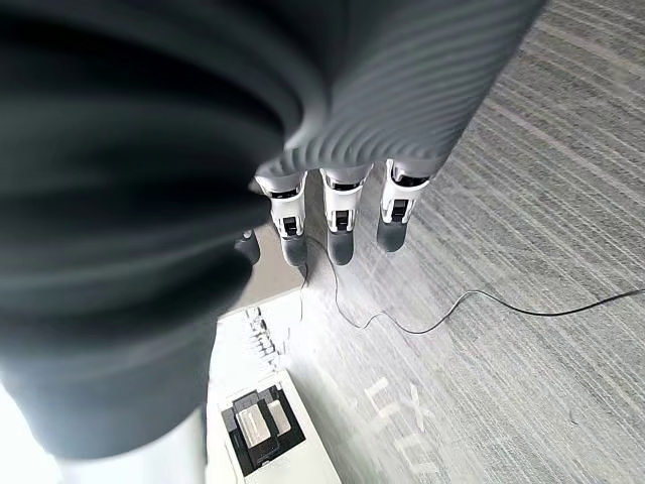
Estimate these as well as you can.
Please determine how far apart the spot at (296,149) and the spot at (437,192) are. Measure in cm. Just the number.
93.7

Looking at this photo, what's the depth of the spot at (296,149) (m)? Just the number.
0.099

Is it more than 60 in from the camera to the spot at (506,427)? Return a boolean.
False

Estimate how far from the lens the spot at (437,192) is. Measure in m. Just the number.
0.937

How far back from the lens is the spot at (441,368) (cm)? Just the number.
106.2

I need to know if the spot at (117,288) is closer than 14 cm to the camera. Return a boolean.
True

